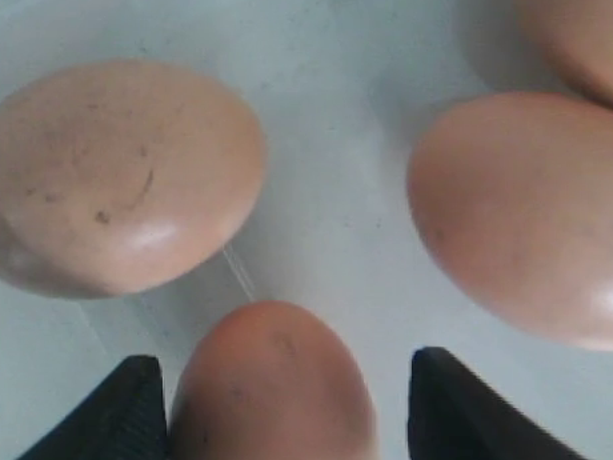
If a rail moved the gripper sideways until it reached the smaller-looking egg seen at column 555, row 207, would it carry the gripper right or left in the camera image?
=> Right
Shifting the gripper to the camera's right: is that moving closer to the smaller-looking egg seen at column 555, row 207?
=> Yes
